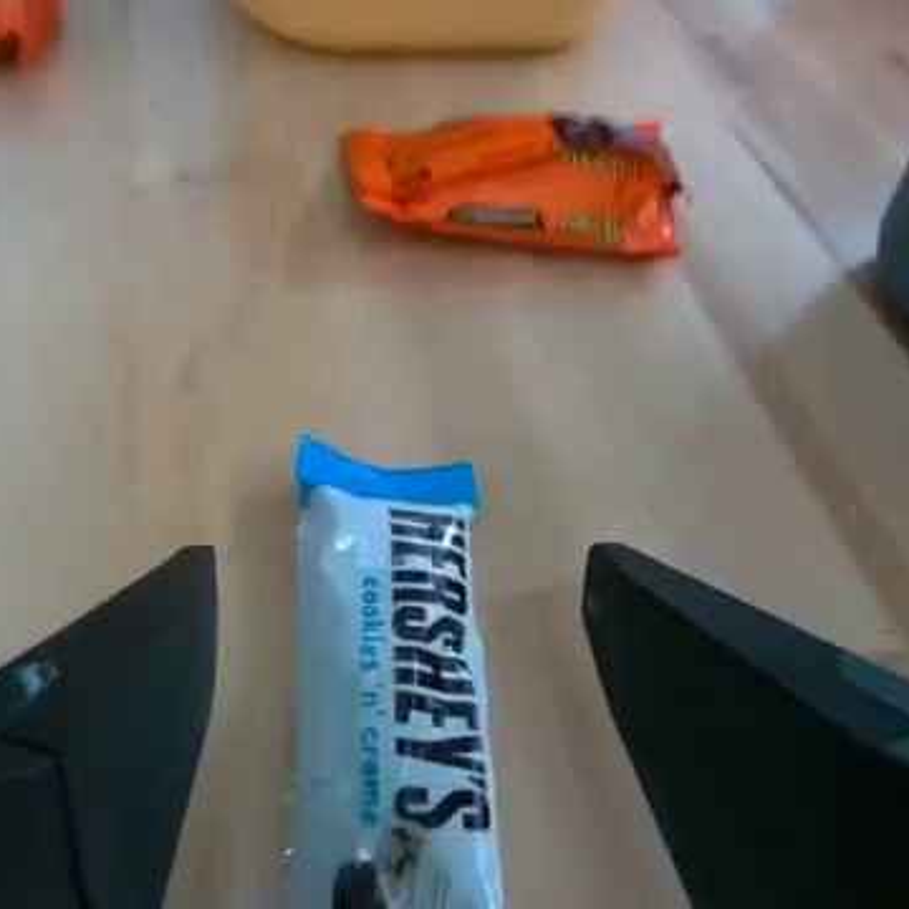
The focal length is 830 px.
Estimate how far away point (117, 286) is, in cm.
18.1
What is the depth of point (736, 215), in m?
0.22
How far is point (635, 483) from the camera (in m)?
0.16
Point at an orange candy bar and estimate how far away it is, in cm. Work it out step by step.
Position in the image: (556, 180)
Edge pixels: (347, 169), (677, 192)
Size in pixels = √((677 − 347)² + (192 − 169)²) = 331 px
True size ≈ 7.9 cm
Distance from the camera = focal length × true size ÷ size in pixels = 830 × 7.9 ÷ 331 = 19.8 cm
